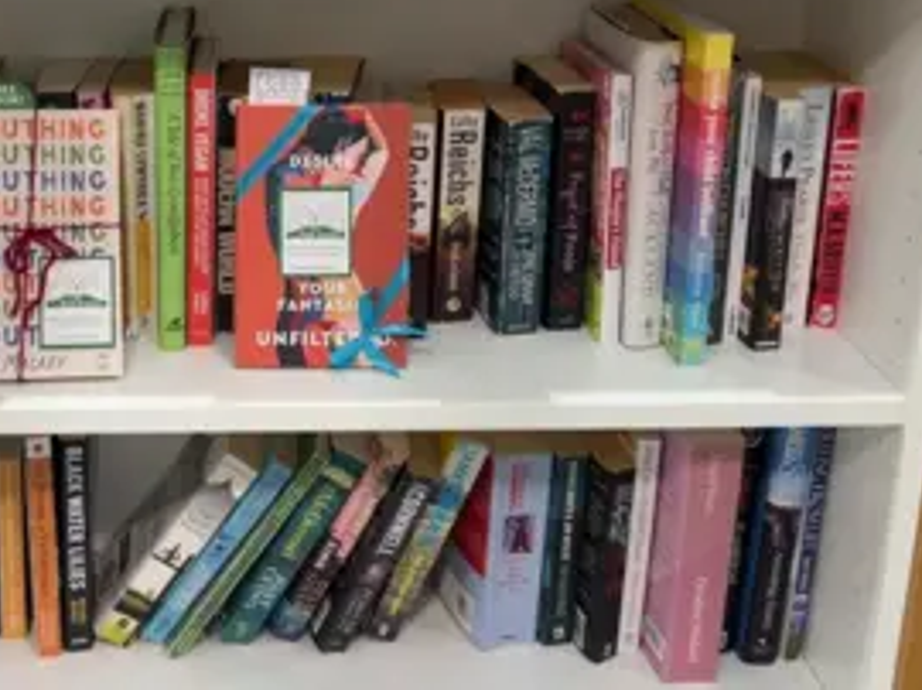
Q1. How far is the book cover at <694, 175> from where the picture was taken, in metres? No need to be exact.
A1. about 1.7 m

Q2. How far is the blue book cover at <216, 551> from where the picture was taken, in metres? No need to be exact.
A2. about 1.9 m

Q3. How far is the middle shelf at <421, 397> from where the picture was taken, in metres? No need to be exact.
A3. about 1.7 m

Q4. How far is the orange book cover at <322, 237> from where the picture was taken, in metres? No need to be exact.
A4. about 1.7 m

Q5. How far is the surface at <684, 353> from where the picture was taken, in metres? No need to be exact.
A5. about 1.8 m

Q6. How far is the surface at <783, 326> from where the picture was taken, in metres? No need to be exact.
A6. about 1.8 m

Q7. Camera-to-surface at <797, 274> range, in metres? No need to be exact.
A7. about 1.8 m

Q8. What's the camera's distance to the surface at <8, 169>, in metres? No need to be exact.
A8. about 1.7 m

